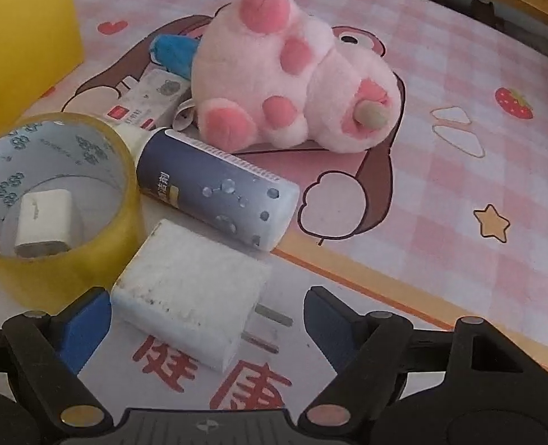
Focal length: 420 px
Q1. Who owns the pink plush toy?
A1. The photo can't tell

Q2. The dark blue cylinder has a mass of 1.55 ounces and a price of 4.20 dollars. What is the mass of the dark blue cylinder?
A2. The dark blue cylinder has a mass of 1.55 ounces.

Q3. I'm trying to tell which is farther from the camera, the spot located at [219, 197] or the power adapter located at [191, 303].
A3. spot located at [219, 197]

Q4. Depth to the point at [544, 53], please. Measure in inches.
A4. 15.5

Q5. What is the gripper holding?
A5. Nothing

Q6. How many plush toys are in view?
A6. One

